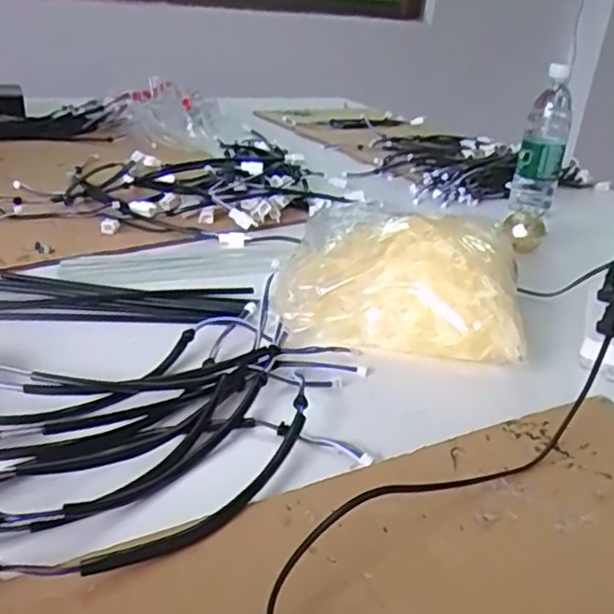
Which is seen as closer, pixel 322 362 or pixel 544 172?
pixel 322 362

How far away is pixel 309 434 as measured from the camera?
1.569 ft

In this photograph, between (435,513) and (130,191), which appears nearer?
(435,513)

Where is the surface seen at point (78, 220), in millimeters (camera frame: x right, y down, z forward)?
(-287, -109, 817)

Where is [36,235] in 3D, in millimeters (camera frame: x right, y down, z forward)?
(-327, -87, 788)

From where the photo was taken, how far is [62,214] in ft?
2.73

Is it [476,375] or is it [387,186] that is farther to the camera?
[387,186]

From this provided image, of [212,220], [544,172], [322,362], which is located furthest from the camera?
[544,172]

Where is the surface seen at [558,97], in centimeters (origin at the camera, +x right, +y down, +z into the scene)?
(37.7, -31.5, 97.7)

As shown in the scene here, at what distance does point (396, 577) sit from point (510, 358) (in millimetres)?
279

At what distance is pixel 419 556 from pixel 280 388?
20.1 centimetres

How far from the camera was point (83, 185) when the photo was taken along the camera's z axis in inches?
35.96

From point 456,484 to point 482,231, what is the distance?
1.039ft

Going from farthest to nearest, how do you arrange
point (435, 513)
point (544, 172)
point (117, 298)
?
point (544, 172)
point (117, 298)
point (435, 513)

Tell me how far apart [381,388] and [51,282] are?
351mm

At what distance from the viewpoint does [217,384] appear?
0.52 metres

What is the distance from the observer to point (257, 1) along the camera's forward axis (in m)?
2.53

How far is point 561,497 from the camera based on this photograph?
0.44 meters

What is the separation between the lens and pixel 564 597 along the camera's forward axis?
1.204 feet

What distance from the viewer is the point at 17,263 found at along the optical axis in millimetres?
715

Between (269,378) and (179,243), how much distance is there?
324 millimetres

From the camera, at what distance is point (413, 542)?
1.295ft

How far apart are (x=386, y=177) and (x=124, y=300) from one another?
2.170 ft
